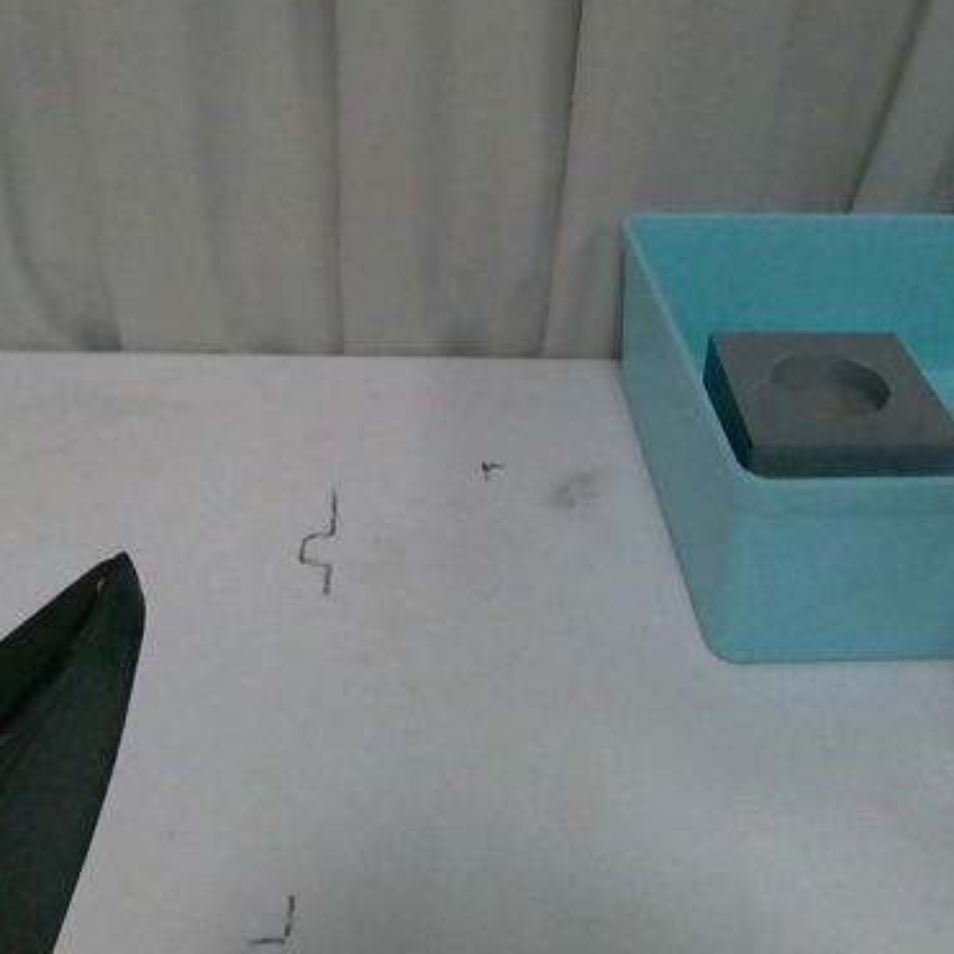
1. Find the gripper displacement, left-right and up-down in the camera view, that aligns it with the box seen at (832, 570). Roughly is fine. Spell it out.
right: fourteen centimetres and down: twenty centimetres
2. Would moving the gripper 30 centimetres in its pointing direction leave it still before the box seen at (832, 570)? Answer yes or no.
no
